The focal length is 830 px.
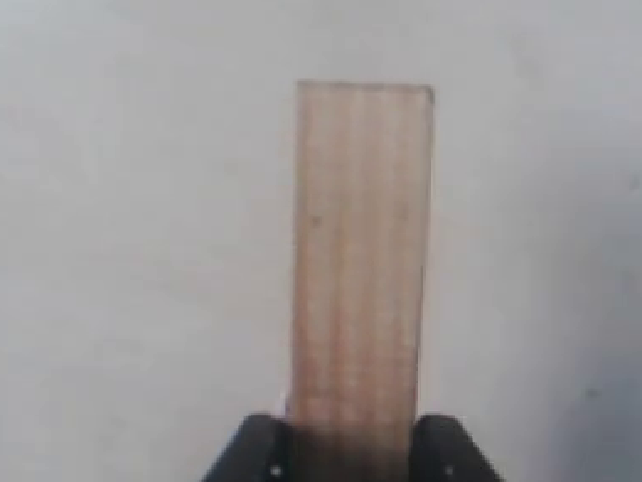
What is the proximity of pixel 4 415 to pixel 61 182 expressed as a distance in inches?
2.22

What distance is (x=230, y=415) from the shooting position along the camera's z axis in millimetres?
181

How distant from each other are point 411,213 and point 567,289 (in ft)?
0.251

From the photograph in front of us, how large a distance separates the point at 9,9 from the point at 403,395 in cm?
11.6

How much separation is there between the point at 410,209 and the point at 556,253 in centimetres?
7.4

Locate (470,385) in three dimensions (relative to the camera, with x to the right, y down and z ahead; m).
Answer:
(0.031, 0.030, 0.170)

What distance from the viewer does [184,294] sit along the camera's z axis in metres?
0.176

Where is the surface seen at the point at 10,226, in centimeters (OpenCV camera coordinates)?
(-6.5, -0.3, 17.9)

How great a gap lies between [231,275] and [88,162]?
0.037 m

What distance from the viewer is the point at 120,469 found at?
7.44 inches

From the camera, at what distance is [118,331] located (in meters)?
0.181

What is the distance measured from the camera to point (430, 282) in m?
0.166

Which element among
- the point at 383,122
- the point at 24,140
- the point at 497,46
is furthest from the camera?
the point at 24,140

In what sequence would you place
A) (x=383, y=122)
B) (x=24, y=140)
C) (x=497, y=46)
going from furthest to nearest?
(x=24, y=140) → (x=497, y=46) → (x=383, y=122)

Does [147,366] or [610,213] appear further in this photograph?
[147,366]

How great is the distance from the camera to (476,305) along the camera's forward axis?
0.544ft

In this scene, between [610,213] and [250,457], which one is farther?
[610,213]

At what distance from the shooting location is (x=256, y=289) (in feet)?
0.568

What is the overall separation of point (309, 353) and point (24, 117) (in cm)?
10.0

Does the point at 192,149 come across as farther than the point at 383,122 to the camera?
Yes

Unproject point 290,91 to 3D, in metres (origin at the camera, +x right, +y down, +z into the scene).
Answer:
(-0.006, -0.029, 0.162)

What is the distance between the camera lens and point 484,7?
151mm

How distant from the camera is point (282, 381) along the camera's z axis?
177 mm
